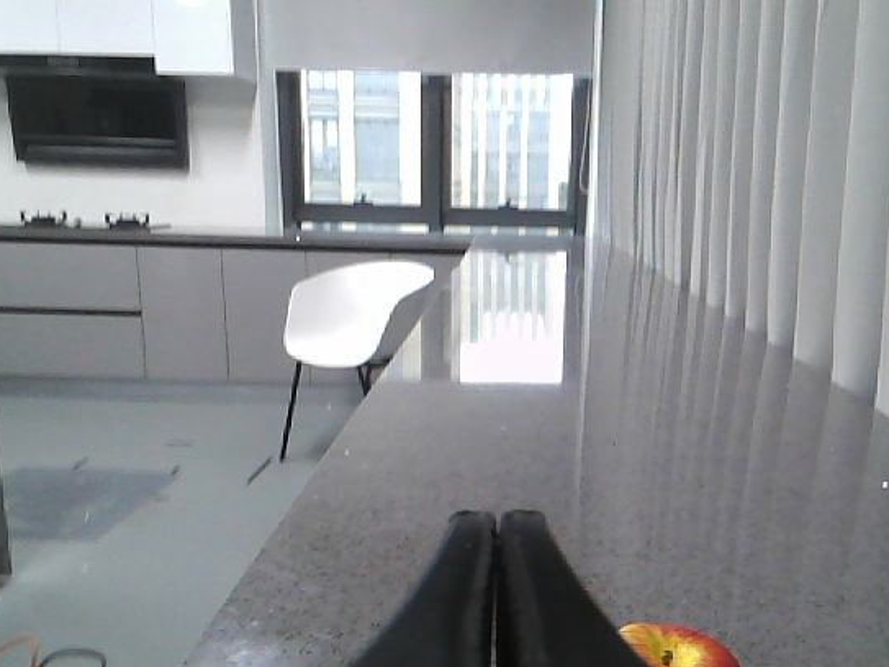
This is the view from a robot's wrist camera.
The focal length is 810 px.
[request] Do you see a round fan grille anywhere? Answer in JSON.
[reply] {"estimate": false}
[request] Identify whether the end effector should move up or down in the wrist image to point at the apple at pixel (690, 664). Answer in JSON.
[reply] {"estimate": "down"}
